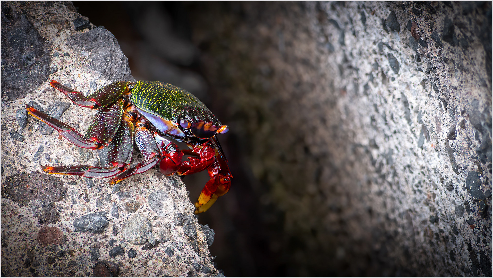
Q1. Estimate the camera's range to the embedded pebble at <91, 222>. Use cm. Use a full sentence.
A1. The embedded pebble at <91, 222> lies at roughly 19 centimetres from the camera.

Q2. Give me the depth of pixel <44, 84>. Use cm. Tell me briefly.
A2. The depth of pixel <44, 84> is 21 centimetres.

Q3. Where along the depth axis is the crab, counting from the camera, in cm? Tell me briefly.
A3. Measured from the camera, the crab is 20 centimetres away.

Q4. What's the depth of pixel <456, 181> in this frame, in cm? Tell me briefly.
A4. The camera's distance to pixel <456, 181> comes out to 22 centimetres.

